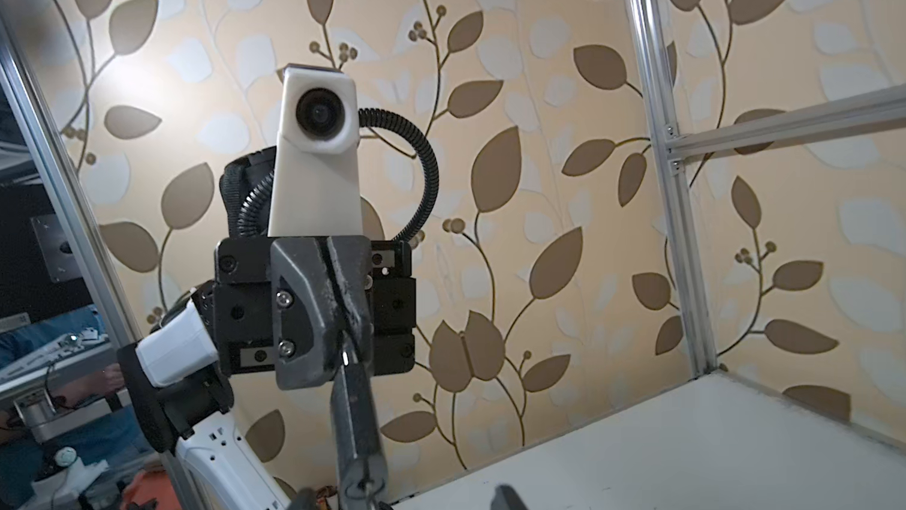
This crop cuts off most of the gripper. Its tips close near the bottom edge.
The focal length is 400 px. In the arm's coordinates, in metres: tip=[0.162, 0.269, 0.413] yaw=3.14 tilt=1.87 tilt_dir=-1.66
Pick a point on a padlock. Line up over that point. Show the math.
Padlock: pixel (354, 414)
Going straight down, the gripper lands: below the image
Error right in the image ~ -0.007 m
Error up in the image ~ 0.014 m
Image right, in the arm's axes = (cos(yaw), sin(yaw)) = (cos(3.14), sin(3.14)) = (-1.000, 0.002)
Image up, in the arm's axes = (-sin(yaw), cos(yaw)) = (-0.002, -1.000)
Move = error right * image right + error up * image up = -0.007 * (-1.000, 0.002) + 0.014 * (-0.002, -1.000) = (0.007, -0.014) m
Goal = tip + move = (0.162, 0.269) + (0.007, -0.014) = (0.169, 0.255) m
Distance to move = sqrt(0.007**2 + (-0.014)**2) = 0.016 m
Lined up before moving (within 0.02 m)? 0.016 < 0.02, so yes
